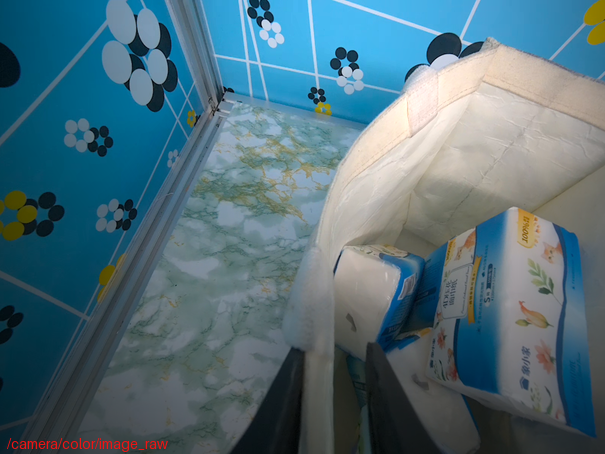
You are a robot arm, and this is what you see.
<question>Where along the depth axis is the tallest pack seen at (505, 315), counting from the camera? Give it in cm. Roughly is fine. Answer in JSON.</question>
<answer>{"answer_cm": 16}</answer>
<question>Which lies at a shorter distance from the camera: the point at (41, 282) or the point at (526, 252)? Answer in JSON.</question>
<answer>{"answer": "point at (526, 252)"}</answer>
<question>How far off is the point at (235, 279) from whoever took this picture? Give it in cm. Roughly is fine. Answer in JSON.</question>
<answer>{"answer_cm": 38}</answer>
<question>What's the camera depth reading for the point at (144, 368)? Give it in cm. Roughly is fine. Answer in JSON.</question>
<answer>{"answer_cm": 34}</answer>
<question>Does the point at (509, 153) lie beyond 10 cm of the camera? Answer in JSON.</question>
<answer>{"answer": true}</answer>
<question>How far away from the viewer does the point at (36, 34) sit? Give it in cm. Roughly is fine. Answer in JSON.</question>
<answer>{"answer_cm": 27}</answer>
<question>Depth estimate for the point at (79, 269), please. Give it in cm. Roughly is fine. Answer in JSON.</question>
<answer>{"answer_cm": 36}</answer>
